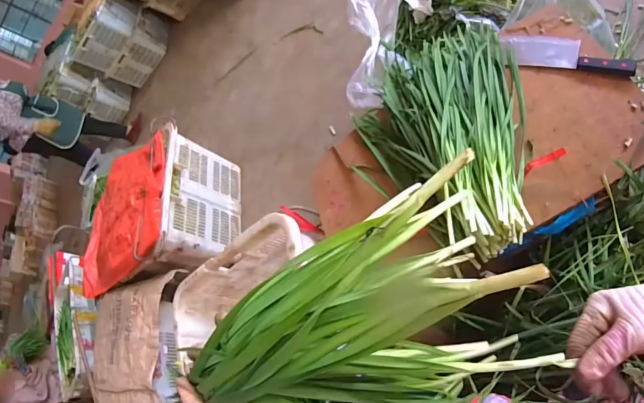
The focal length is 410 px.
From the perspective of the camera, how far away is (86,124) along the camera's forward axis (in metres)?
2.78

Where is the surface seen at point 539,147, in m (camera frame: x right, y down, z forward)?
(0.326, -0.092, 0.564)

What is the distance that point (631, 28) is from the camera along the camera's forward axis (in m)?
0.77

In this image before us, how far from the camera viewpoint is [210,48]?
230.6 cm

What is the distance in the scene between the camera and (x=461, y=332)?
2.679ft

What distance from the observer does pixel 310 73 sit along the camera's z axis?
1.49 metres

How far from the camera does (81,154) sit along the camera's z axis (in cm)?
242.7

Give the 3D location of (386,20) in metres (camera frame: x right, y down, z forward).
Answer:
(0.144, -0.471, 0.981)

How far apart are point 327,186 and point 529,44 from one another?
0.47 meters

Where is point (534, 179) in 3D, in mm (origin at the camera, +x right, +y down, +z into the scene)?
(309, -39, 549)

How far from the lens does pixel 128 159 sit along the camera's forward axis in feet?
4.88

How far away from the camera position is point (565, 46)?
57.2 centimetres

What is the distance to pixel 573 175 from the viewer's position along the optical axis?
1.677 ft
